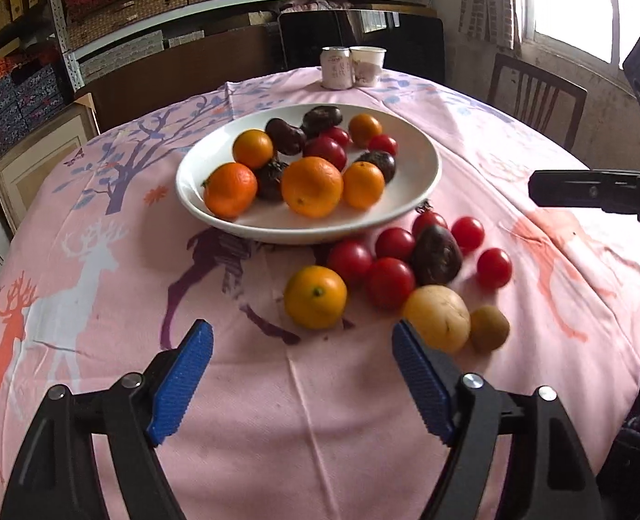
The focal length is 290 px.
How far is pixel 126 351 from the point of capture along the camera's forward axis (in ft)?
0.519

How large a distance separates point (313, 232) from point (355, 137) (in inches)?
6.76

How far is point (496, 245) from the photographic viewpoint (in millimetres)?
206

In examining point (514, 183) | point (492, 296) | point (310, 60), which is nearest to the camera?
point (492, 296)

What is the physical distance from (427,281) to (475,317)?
0.038 m

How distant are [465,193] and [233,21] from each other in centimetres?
132.2

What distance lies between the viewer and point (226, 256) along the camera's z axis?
0.214m

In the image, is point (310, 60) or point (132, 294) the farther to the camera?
point (310, 60)

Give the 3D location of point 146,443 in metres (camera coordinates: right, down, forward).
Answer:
(-0.040, 0.045, 0.048)

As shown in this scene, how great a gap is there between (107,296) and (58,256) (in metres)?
0.124

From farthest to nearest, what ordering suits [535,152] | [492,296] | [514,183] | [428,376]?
[535,152]
[514,183]
[492,296]
[428,376]

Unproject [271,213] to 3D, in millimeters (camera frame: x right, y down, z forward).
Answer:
(-41, -39, 234)

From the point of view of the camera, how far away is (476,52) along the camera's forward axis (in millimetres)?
1068

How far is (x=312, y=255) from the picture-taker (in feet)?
0.687

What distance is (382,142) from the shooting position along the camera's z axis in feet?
0.876

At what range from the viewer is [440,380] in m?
0.076

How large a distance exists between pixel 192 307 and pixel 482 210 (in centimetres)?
26.2

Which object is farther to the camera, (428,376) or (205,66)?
(205,66)

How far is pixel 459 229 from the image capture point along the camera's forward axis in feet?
0.645

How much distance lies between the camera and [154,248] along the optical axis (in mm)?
223

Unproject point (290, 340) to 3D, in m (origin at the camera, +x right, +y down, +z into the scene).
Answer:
(-0.017, 0.049, 0.167)

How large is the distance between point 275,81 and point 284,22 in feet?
2.135
